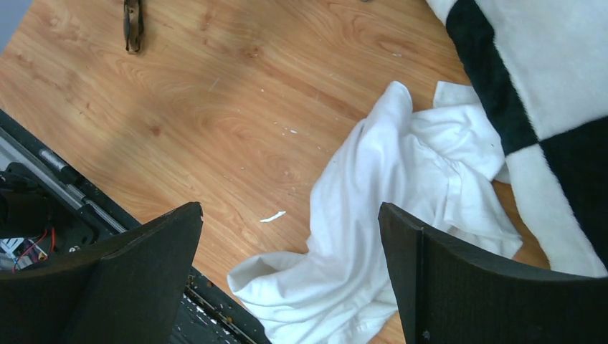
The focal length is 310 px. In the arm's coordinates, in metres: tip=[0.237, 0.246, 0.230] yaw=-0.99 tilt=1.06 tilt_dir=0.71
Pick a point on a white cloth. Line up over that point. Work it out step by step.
White cloth: at (419, 160)
Spot straight below the gripper: (331, 218)
Offset right in the picture ≈ 0.086 m
Offset up in the picture ≈ 0.056 m
Picture right, in the arm's axes = (cos(yaw), sin(yaw)) = (cos(-0.99), sin(-0.99)) = (0.549, -0.836)
Picture up, in the arm's axes = (-sin(yaw), cos(yaw)) = (0.836, 0.549)
Move = offset right × picture right + offset up × picture up = 0.086 × (0.549, -0.836) + 0.056 × (0.836, 0.549) = (0.094, -0.041) m
New position = tip + move = (0.237, 0.246) + (0.094, -0.041) = (0.331, 0.205) m
Distance to move = √(0.094² + (-0.041)²) = 0.103 m
Lined up before the move (within 0.02 m)? 0.103 ≥ 0.02, so no
